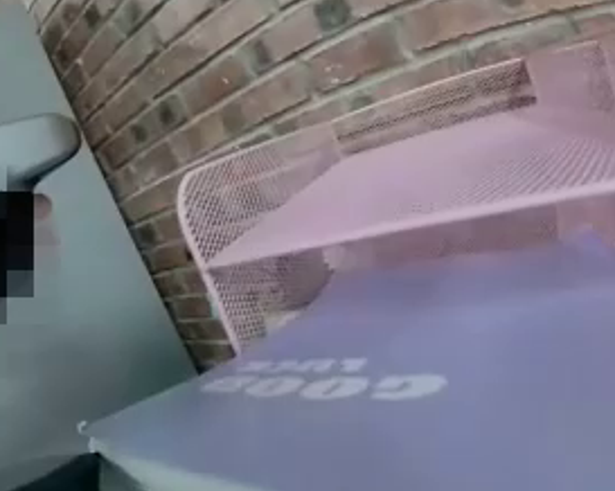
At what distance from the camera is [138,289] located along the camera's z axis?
56.8 centimetres

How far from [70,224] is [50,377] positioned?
0.25m

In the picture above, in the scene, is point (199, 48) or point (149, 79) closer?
point (199, 48)

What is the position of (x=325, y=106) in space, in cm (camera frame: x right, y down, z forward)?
(2.8, -17.2, 43.7)

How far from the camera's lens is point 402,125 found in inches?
16.26

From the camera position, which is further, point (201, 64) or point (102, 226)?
point (102, 226)

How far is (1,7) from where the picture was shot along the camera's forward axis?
379 millimetres

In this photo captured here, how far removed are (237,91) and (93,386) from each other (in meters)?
0.51

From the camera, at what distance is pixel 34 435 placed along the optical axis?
0.34 m

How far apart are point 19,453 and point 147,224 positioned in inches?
18.79

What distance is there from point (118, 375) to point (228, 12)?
59.1cm

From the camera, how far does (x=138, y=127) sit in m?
0.54

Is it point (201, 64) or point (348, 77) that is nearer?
point (348, 77)

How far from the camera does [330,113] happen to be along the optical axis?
0.44 metres

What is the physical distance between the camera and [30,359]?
0.36 meters

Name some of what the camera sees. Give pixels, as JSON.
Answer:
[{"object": "notebook", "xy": [548, 384]}]

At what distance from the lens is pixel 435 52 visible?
37.2 cm

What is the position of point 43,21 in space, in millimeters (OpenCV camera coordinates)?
(-483, -487, 503)
